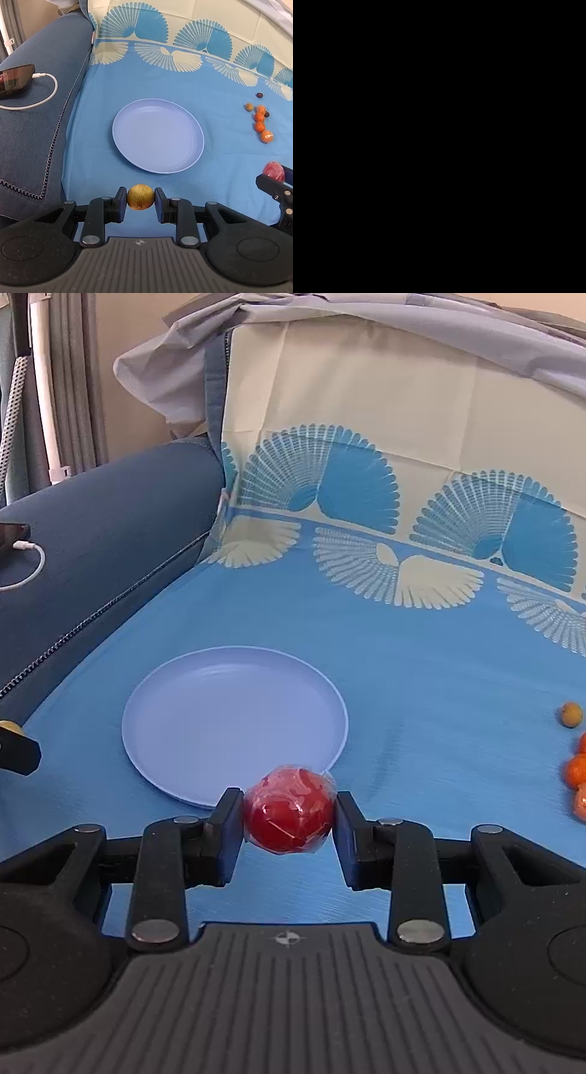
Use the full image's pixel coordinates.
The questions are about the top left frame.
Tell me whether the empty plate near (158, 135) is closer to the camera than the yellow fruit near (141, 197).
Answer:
no
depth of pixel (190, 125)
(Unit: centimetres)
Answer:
39cm
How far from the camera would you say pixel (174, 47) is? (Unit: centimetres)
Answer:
59cm
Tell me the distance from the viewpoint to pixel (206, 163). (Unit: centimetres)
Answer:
35cm
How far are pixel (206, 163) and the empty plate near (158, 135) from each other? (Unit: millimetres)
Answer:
125mm
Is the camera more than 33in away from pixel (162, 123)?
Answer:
no
